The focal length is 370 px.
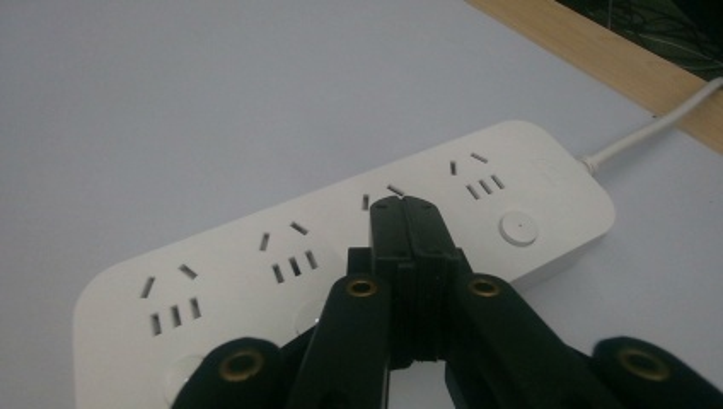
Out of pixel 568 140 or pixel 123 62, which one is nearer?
pixel 568 140

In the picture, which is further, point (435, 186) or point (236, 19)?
point (236, 19)

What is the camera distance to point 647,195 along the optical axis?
196 millimetres

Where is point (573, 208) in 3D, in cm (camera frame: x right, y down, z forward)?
(8.7, 0.2, 15.1)

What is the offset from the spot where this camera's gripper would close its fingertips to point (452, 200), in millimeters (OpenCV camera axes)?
(29, -8, 39)

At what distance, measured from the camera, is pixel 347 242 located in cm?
14.0

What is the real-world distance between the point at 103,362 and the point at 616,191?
0.784 feet

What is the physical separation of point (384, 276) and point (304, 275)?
64 millimetres

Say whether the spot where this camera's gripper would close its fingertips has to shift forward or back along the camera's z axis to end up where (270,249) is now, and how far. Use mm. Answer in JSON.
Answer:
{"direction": "forward", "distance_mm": 25}

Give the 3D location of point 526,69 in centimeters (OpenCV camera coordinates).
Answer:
(11.2, -9.1, 24.9)

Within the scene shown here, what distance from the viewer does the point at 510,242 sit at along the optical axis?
142 mm

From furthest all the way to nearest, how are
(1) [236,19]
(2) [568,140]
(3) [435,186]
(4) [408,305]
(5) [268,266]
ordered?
1. (1) [236,19]
2. (2) [568,140]
3. (3) [435,186]
4. (5) [268,266]
5. (4) [408,305]

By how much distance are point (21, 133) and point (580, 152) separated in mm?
315

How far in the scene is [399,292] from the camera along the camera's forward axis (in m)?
0.073

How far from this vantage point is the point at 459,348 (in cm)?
6.6

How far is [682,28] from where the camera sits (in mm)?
1537

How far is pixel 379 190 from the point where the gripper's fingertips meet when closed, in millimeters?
43

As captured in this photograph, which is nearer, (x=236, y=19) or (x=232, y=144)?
(x=232, y=144)

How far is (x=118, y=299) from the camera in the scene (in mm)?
126

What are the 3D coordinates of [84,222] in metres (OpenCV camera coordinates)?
(-0.133, 0.009, 0.177)

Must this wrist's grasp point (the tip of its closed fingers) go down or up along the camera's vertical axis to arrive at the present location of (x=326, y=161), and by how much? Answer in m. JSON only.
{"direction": "up", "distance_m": 0.030}

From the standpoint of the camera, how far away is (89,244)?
0.560 feet

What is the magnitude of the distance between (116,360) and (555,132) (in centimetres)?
23.5

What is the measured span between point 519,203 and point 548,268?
2.8 cm

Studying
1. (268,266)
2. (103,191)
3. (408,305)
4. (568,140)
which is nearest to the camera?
(408,305)

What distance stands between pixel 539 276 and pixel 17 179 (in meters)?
0.256

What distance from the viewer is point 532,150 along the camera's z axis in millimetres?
167
